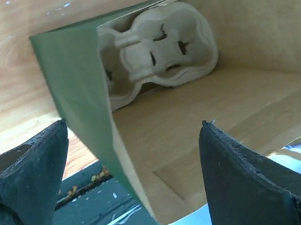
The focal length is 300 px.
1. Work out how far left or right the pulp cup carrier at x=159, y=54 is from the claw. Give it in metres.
right 0.031m
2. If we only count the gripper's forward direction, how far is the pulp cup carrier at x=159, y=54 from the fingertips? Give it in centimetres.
approximately 21.4cm
